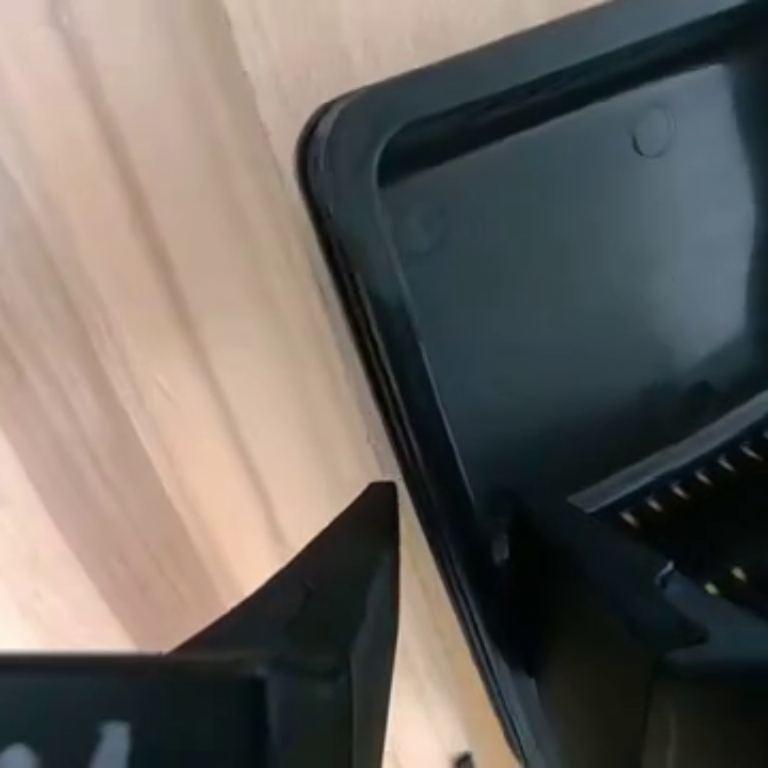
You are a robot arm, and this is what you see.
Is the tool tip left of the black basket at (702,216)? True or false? true
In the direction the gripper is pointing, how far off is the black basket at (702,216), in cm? 9.3
